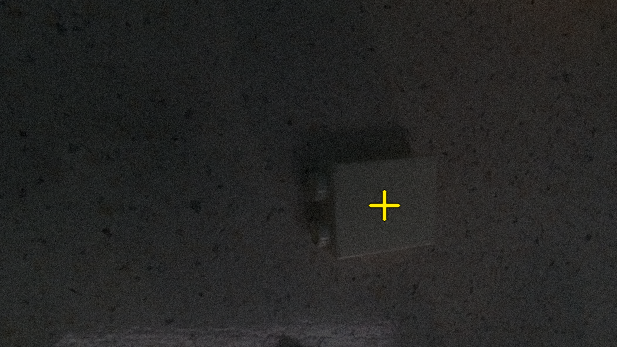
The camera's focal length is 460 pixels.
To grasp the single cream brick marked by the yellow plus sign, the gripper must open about 42 millimeters.
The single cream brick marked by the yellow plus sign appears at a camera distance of 152 millimeters.
